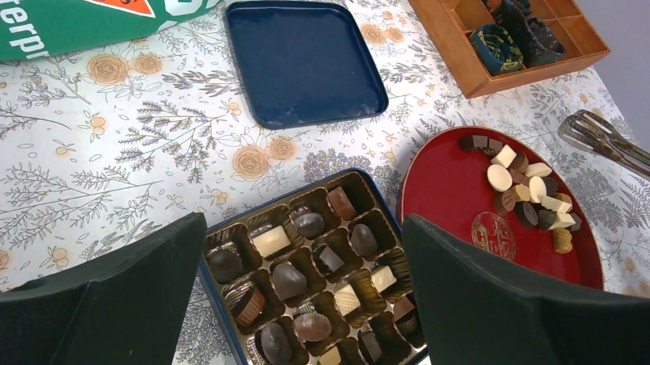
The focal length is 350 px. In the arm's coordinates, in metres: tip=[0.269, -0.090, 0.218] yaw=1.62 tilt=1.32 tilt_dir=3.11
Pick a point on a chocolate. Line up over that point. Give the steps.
Chocolate: at (275, 344)
Going straight down, the gripper lands at: (245, 277)
Offset right in the image ≈ 0.030 m
Offset up in the image ≈ -0.054 m
Image right, in the arm's axes = (cos(yaw), sin(yaw)) = (cos(1.62), sin(1.62)) = (-0.049, 0.999)
Image up, in the arm's axes = (-sin(yaw), cos(yaw)) = (-0.999, -0.049)
Move = offset right · image right + offset up · image up = 0.030 · (-0.049, 0.999) + (-0.054) · (-0.999, -0.049) = (0.052, 0.033) m
Goal = tip + move = (0.269, -0.090) + (0.052, 0.033) = (0.321, -0.057) m
Length of the move = √(0.052² + 0.033²) = 0.062 m
Already lined up (within 0.02 m)? 0.062 ≥ 0.02, so no
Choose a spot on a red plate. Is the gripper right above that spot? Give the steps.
Red plate: at (449, 191)
Going straight down, the gripper lands at: (245, 277)
Offset right in the image ≈ 0.255 m
Offset up in the image ≈ 0.122 m
Image right, in the arm's axes = (cos(yaw), sin(yaw)) = (cos(1.62), sin(1.62)) = (-0.049, 0.999)
Image up, in the arm's axes = (-sin(yaw), cos(yaw)) = (-0.999, -0.049)
Move = offset right · image right + offset up · image up = 0.255 · (-0.049, 0.999) + 0.122 · (-0.999, -0.049) = (-0.134, 0.249) m
Goal = tip + move = (0.269, -0.090) + (-0.134, 0.249) = (0.135, 0.159) m
Length of the move = √((-0.134)² + 0.249²) = 0.283 m
Lined up (within 0.02 m)? 0.283 ≥ 0.02, so no
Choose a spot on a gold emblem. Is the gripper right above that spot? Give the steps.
Gold emblem: at (494, 239)
Going straight down, the gripper lands at: (245, 277)
Offset right in the image ≈ 0.316 m
Offset up in the image ≈ 0.064 m
Image right, in the arm's axes = (cos(yaw), sin(yaw)) = (cos(1.62), sin(1.62)) = (-0.049, 0.999)
Image up, in the arm's axes = (-sin(yaw), cos(yaw)) = (-0.999, -0.049)
Move = offset right · image right + offset up · image up = 0.316 · (-0.049, 0.999) + 0.064 · (-0.999, -0.049) = (-0.079, 0.313) m
Goal = tip + move = (0.269, -0.090) + (-0.079, 0.313) = (0.190, 0.223) m
Length of the move = √((-0.079)² + 0.313²) = 0.323 m
Lined up (within 0.02 m)? 0.323 ≥ 0.02, so no
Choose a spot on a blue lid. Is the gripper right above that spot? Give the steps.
Blue lid: at (313, 84)
Going straight down, the gripper lands at: (245, 277)
Offset right in the image ≈ 0.071 m
Offset up in the image ≈ 0.246 m
Image right, in the arm's axes = (cos(yaw), sin(yaw)) = (cos(1.62), sin(1.62)) = (-0.049, 0.999)
Image up, in the arm's axes = (-sin(yaw), cos(yaw)) = (-0.999, -0.049)
Move = offset right · image right + offset up · image up = 0.071 · (-0.049, 0.999) + 0.246 · (-0.999, -0.049) = (-0.249, 0.059) m
Goal = tip + move = (0.269, -0.090) + (-0.249, 0.059) = (0.020, -0.031) m
Length of the move = √((-0.249)² + 0.059²) = 0.256 m
Lined up (within 0.02 m)? 0.256 ≥ 0.02, so no
